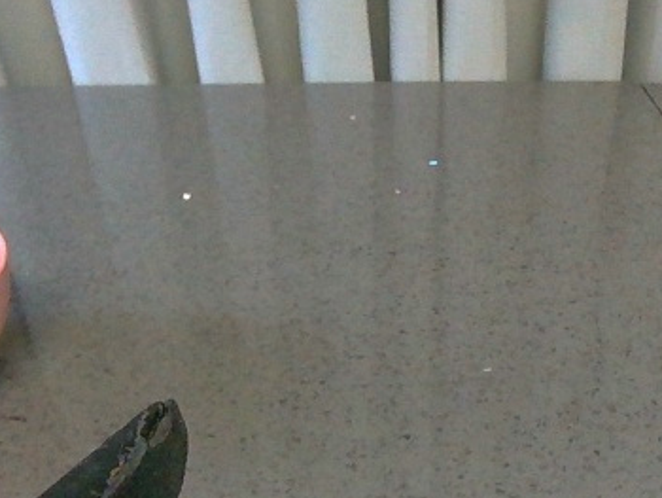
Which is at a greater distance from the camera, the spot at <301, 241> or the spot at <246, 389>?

My answer is the spot at <301, 241>.

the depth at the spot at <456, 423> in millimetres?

I'd say 317 mm.

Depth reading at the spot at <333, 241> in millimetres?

About 458 mm from the camera.

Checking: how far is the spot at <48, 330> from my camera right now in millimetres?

Depth: 401 mm.

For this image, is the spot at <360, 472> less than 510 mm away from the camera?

Yes.

